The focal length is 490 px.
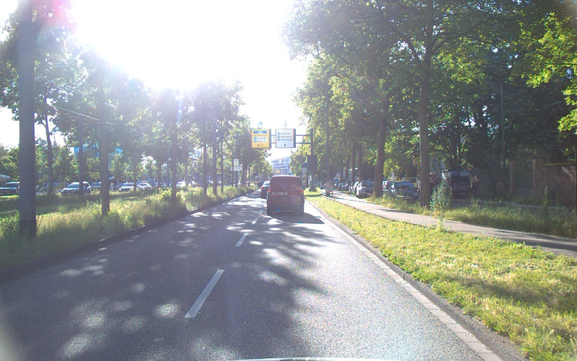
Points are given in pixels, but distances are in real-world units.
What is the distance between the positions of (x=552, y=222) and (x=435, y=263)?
571cm

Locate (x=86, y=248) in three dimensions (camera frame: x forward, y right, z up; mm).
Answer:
(10139, -4316, -1414)

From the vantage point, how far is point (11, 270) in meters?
7.56

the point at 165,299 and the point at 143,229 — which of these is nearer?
the point at 165,299

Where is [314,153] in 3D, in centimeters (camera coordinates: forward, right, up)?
(6984, 307, 332)

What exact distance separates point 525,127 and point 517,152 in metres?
2.30

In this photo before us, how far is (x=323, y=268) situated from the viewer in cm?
867

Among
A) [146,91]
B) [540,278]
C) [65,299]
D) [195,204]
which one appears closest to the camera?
[65,299]

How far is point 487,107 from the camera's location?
5243 centimetres

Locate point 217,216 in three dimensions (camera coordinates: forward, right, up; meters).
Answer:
(21.59, -3.37, -1.63)

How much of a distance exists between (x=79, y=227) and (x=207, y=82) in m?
15.2

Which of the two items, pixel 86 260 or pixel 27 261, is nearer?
pixel 27 261

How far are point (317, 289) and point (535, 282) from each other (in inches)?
113

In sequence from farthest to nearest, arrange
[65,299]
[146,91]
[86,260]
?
[146,91]
[86,260]
[65,299]

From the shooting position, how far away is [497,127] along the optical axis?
55.4m

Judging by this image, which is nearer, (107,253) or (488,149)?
(107,253)

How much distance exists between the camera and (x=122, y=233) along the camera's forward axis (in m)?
12.9

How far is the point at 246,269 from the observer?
855 cm

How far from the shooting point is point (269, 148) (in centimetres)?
6518

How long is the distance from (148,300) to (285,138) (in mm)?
53827

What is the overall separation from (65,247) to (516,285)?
319 inches

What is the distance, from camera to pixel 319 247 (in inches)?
450

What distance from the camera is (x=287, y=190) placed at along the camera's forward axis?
70.9 ft
